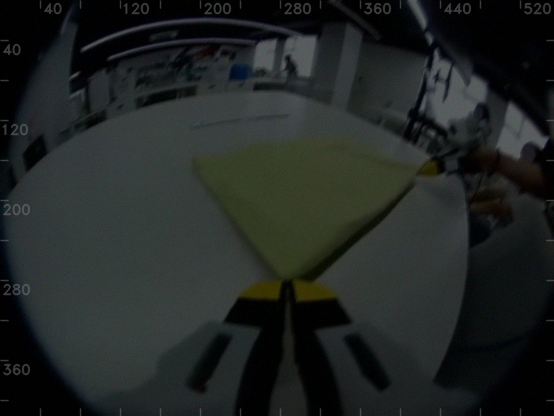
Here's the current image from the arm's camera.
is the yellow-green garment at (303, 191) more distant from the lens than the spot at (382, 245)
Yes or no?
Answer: yes
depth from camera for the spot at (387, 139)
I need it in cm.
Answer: around 55.1cm
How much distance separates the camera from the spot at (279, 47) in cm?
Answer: around 448.4cm
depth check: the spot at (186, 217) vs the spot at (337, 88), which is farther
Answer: the spot at (337, 88)
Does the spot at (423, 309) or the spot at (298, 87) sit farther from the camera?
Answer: the spot at (298, 87)
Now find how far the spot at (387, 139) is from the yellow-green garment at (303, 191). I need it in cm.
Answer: around 52.7cm
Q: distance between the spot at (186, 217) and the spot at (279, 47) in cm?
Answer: around 687.3cm
